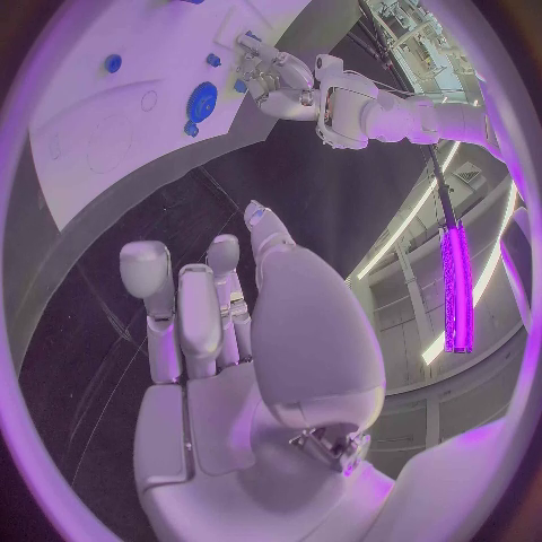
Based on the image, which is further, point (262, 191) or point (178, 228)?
point (262, 191)

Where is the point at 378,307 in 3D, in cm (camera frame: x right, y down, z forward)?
(207.1, 55.3, 231.7)

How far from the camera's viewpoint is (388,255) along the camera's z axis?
233.3cm

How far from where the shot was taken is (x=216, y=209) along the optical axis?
2.866ft

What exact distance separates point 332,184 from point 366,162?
291 mm

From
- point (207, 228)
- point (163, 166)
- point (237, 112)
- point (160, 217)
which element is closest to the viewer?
point (163, 166)

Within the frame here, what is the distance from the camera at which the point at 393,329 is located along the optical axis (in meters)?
2.154

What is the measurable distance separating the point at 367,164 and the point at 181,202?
3.970 ft

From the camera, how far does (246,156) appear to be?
0.832 m

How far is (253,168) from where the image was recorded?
0.873m

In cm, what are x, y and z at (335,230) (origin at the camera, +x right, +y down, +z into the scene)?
(53.1, -24.0, 107.3)

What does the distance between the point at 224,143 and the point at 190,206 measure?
499 mm

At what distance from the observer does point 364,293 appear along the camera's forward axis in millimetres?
2169

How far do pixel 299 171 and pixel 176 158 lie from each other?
0.819 metres

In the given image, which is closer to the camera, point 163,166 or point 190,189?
point 163,166

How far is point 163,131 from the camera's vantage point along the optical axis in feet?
0.534

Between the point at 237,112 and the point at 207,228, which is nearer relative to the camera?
the point at 237,112

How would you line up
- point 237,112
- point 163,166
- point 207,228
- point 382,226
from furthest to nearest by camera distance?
point 382,226 → point 207,228 → point 237,112 → point 163,166

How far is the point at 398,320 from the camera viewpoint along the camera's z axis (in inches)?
83.89

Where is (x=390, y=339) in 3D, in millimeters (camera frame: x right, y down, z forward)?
(2258, 1010, 2119)

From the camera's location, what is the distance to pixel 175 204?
0.717 m

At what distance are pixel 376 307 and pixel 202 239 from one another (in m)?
2.942

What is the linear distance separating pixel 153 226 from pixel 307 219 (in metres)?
0.971
